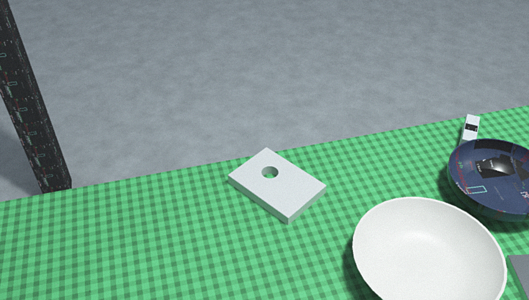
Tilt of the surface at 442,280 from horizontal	0 deg
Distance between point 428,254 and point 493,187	17cm
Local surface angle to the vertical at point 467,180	90 deg
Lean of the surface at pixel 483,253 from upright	43 deg
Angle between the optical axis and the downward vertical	47 deg
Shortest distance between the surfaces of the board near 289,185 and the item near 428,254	8cm
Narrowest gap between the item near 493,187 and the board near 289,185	17cm
